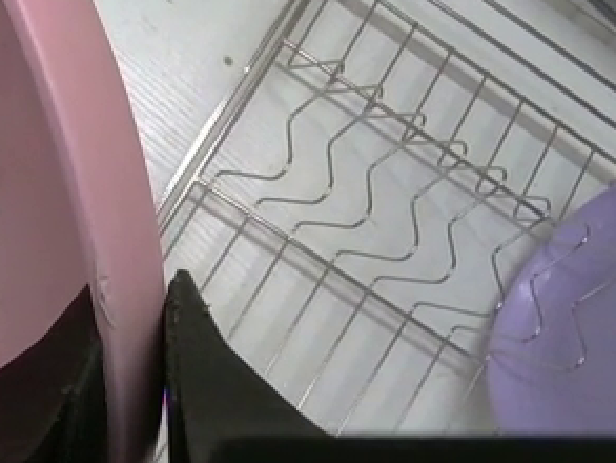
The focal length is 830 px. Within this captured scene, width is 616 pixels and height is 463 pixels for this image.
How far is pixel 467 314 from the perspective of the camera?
57.7cm

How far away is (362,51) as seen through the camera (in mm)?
569

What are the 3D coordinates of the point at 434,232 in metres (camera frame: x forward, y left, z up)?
(0.574, -0.083, 0.000)

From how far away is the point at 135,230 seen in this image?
0.114m

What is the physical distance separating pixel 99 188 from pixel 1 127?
6.7cm

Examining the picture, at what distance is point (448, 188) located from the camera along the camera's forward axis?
22.80 inches

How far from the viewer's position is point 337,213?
556 millimetres

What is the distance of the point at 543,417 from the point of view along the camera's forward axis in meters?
0.501

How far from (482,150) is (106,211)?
1.659ft

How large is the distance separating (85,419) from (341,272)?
45.7cm

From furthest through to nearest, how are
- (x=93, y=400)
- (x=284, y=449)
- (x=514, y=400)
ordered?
(x=514, y=400) > (x=93, y=400) > (x=284, y=449)

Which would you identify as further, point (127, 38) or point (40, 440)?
point (127, 38)

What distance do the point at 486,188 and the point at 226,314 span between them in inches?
7.87

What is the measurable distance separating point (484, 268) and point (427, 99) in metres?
0.120

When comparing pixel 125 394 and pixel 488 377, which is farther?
pixel 488 377

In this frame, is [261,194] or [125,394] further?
[261,194]

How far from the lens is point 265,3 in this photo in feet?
1.818

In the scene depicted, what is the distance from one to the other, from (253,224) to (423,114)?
14.1cm

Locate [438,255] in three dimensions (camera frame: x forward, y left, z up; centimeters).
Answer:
(57.3, -8.5, -1.6)

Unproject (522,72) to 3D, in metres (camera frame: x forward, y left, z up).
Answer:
(0.601, -0.148, 0.112)

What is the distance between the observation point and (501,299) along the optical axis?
0.585 m

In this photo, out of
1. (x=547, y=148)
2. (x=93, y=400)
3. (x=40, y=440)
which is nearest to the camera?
(x=40, y=440)

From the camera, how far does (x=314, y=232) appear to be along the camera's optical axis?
0.551 meters
